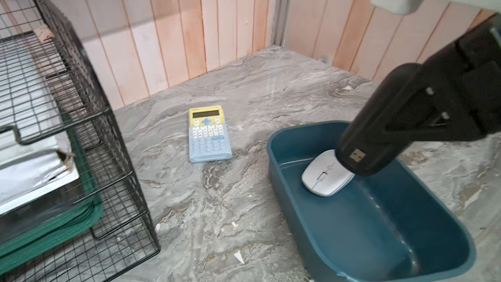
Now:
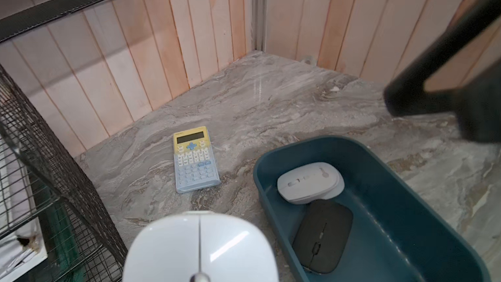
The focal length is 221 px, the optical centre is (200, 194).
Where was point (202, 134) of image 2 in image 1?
[217, 112]
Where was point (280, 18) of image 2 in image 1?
[301, 15]
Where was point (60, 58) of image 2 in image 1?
[89, 19]
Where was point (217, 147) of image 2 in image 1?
[231, 126]
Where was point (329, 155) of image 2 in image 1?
[338, 142]
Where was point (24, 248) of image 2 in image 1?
[61, 163]
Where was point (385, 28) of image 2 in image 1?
[401, 35]
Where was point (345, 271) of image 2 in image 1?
[343, 243]
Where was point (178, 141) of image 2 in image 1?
[194, 116]
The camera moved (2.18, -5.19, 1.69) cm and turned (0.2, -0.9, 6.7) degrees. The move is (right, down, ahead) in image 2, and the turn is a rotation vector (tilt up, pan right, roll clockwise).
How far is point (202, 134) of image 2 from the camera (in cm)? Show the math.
Same point in image 1: (217, 112)
Lens distortion: small, but non-square pixels can throw off triangulation
Depth by eye ≈ 47.5 cm
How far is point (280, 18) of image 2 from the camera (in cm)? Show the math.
Same point in image 1: (301, 15)
Lens distortion: small, but non-square pixels can throw off triangulation
Depth by eye ≈ 63.2 cm
